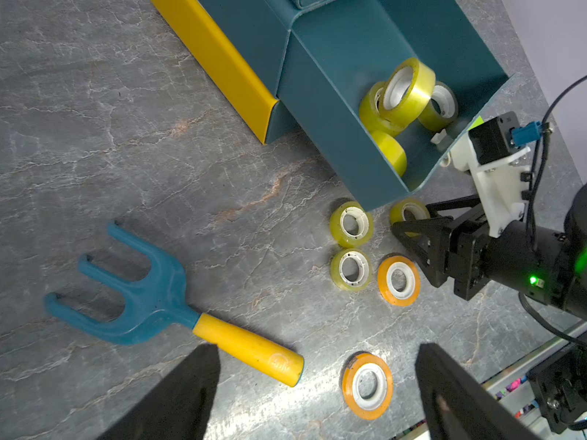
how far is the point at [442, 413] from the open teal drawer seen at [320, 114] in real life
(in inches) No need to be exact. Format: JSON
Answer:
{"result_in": 7}
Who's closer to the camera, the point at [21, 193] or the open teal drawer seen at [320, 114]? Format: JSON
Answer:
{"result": "open teal drawer seen at [320, 114]"}
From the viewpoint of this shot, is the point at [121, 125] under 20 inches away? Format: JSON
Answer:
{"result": true}
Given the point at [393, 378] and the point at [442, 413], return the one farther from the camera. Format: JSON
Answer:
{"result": "point at [393, 378]"}
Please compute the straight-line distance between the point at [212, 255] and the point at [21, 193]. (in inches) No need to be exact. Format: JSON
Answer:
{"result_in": 6}
